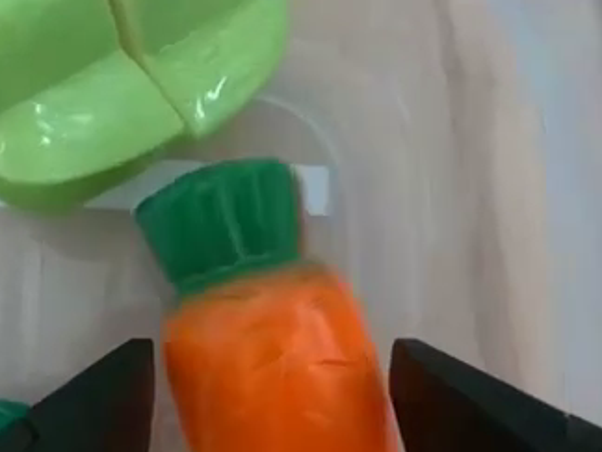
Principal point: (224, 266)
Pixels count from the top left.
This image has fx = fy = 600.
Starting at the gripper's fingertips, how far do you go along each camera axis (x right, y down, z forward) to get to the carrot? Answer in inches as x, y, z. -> [-0.1, -0.2, -0.6]
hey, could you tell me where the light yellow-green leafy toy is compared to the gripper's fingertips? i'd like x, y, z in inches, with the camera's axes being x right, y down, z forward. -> [-1.2, -2.2, -0.4]
